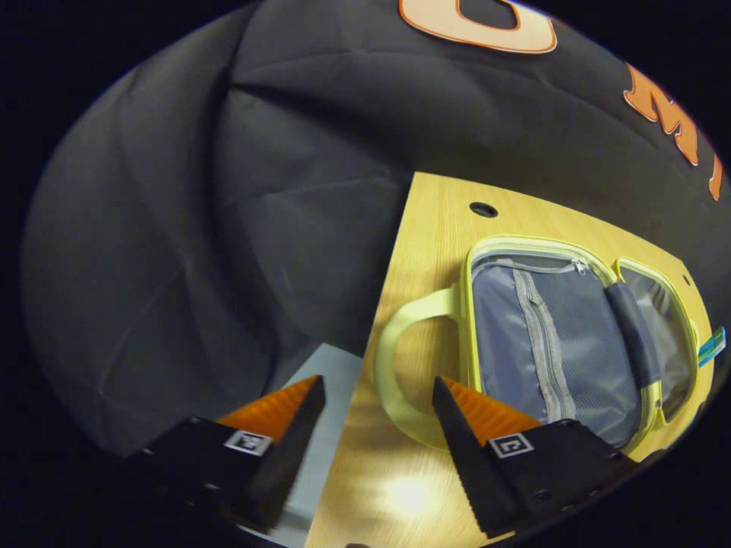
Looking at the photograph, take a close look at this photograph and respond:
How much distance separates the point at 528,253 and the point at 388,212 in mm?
353

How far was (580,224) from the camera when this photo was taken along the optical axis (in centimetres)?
34.8

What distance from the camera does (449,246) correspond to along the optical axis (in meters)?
0.286

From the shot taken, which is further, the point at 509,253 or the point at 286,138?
the point at 286,138

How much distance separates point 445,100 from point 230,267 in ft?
1.932

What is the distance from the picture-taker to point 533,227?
0.319 m

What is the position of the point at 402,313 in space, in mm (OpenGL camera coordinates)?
(30, -37, -193)

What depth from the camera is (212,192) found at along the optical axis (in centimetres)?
38.8

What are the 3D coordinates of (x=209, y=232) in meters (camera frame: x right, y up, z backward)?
(-0.315, 0.096, -0.414)

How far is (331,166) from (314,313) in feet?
1.465

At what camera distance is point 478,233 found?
1.000 ft

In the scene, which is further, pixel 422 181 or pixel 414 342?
pixel 422 181

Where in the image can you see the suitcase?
(566,342)

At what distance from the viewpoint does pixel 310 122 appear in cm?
39.2

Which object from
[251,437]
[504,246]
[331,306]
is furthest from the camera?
[331,306]

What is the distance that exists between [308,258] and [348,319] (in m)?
0.260

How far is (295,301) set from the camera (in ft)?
2.107

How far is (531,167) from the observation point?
0.395 m
